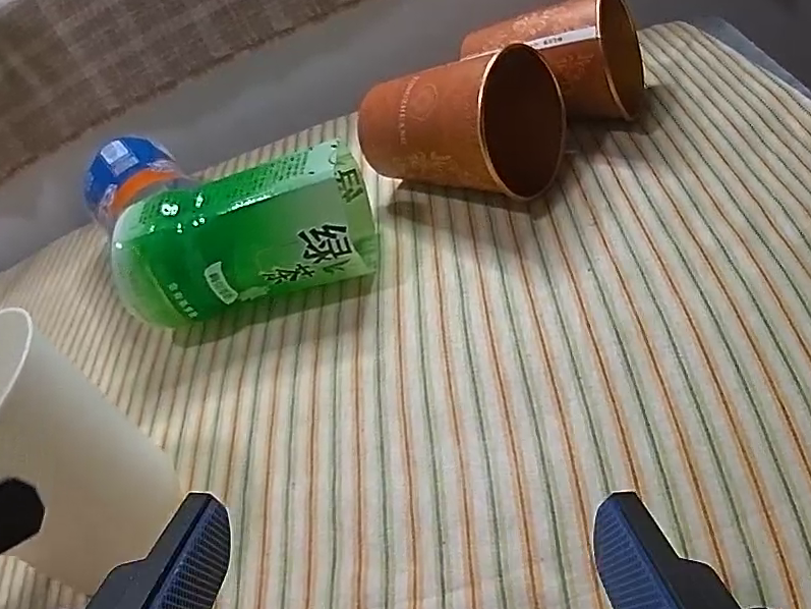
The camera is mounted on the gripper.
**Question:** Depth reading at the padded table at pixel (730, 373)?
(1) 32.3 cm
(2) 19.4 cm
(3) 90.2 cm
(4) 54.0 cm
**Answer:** (2)

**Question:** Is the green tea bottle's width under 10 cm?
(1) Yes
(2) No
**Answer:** (1)

